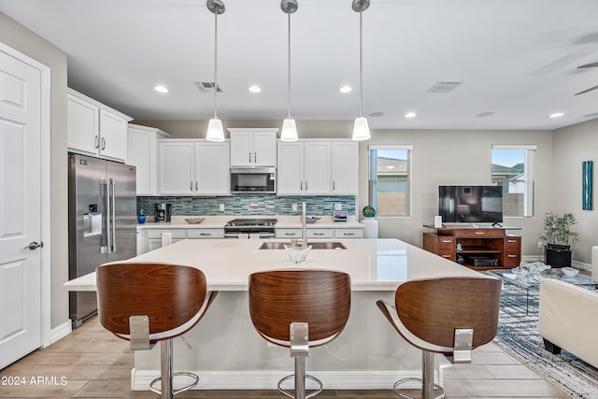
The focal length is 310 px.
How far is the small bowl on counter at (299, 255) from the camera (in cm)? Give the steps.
Edges: (284, 247), (311, 247)
Physical span ≈ 17.1 cm
Apparent span = 311 − 284 = 27 px
Distance from the camera = focal length × physical span / apparent span = 310 × 17.1 / 27 = 196.3 cm
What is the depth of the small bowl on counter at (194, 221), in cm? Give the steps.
Edges: (185, 220), (204, 220)
Physical span ≈ 29.7 cm
Apparent span = 204 − 185 = 19 px
Distance from the camera = focal length × physical span / apparent span = 310 × 29.7 / 19 = 484.6 cm
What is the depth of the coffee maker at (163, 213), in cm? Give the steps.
Edges: (162, 202), (162, 222)
Physical span ≈ 31.4 cm
Apparent span = 222 − 202 = 20 px
Distance from the camera = focal length × physical span / apparent span = 310 × 31.4 / 20 = 486.7 cm
